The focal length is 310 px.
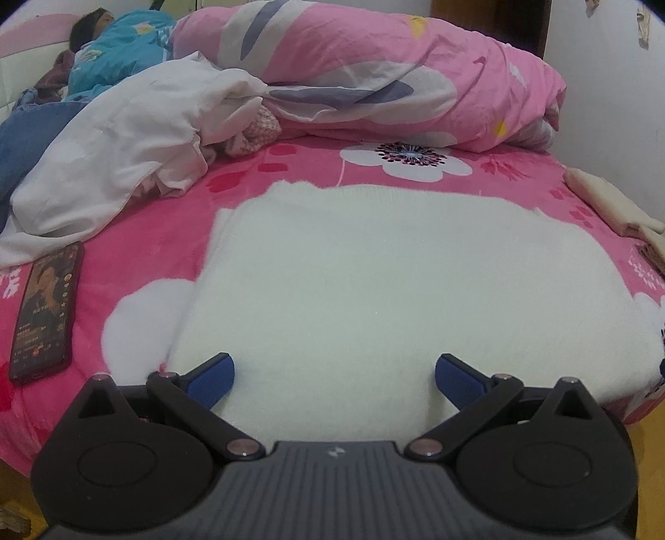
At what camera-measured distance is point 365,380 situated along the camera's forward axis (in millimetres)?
154

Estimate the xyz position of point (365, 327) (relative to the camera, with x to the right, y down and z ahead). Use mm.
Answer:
(17, 24, 174)

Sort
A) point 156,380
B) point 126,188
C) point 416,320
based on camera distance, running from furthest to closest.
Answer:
point 126,188, point 416,320, point 156,380

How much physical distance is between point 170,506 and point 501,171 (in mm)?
688

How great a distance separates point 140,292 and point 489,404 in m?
0.25

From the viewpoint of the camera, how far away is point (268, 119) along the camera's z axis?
0.48 m

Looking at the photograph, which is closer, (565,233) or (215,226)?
(215,226)

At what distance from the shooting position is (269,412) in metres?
0.14

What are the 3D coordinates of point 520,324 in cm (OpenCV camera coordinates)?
(13.0, 2.7, 18.9)

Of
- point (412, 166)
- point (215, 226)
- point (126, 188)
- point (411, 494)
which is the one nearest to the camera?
point (411, 494)

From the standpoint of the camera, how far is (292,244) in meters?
0.22

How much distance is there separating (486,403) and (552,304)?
7.24 inches

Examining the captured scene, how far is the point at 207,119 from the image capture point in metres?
0.35

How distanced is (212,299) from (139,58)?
0.79 m

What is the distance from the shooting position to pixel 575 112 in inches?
46.54

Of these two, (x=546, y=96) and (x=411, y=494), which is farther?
(x=546, y=96)

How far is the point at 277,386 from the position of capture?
0.482 ft

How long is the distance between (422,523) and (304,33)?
599 millimetres

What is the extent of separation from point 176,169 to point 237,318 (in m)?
0.28

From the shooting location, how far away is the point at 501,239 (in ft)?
0.86

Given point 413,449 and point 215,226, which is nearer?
point 413,449

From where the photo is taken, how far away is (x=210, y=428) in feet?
0.22

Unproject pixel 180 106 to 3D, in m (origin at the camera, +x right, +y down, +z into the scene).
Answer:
(-0.198, -0.229, 0.314)
